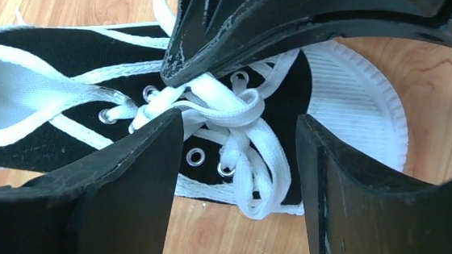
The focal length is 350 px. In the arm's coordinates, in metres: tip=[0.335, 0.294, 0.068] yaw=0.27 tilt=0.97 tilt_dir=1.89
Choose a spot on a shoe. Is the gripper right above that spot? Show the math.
Shoe: pixel (35, 93)
Where the gripper would land: (237, 120)
Error right in the picture ≈ -0.102 m
Error up in the picture ≈ 0.014 m
Picture right, in the arm's axes = (cos(yaw), sin(yaw)) = (cos(0.27), sin(0.27)) = (0.964, 0.267)
Picture up, in the arm's axes = (-sin(yaw), cos(yaw)) = (-0.267, 0.964)
Move = error right × picture right + error up × picture up = -0.102 × (0.964, 0.267) + 0.014 × (-0.267, 0.964) = (-0.102, -0.014) m
Goal = tip + move = (0.335, 0.294) + (-0.102, -0.014) = (0.233, 0.280) m
Length of the move = √((-0.102)² + (-0.014)²) = 0.103 m
Lined up (within 0.02 m)? 0.103 ≥ 0.02, so no
